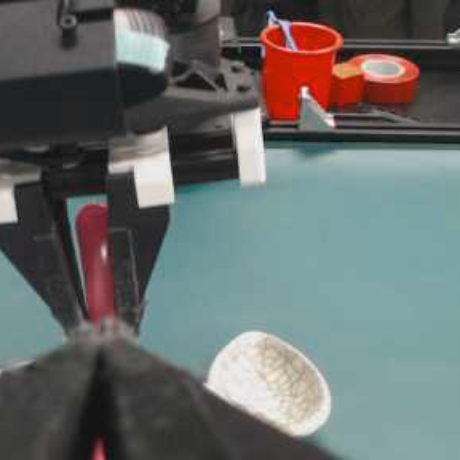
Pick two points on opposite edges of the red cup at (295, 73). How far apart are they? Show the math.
True size ≈ 5.6 cm
Edges: (261, 67), (331, 80)
Size in the image = sqrt((331 - 261)^2 + (80 - 67)^2) = 71 px
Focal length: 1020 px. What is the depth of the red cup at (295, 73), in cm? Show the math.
Distance = focal length * true size / size in the image = 1020 * 5.6 / 71 = 80.5 cm
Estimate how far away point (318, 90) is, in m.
0.796
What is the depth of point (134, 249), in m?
0.368
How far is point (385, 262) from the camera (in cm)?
63.3
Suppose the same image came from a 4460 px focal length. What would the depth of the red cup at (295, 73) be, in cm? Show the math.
Distance = focal length * true size / size in the image = 4460 * 5.6 / 71 = 351.8 cm
